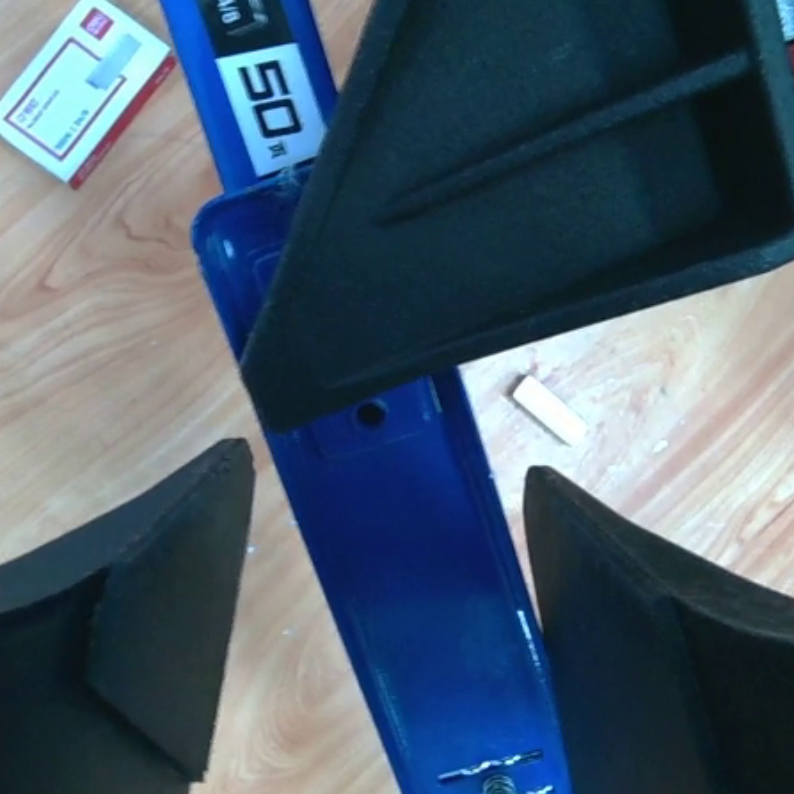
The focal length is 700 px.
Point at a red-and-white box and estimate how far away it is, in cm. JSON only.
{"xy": [95, 73], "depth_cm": 27.3}
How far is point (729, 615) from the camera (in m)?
0.08
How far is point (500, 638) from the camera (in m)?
0.13
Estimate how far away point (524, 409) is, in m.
0.32
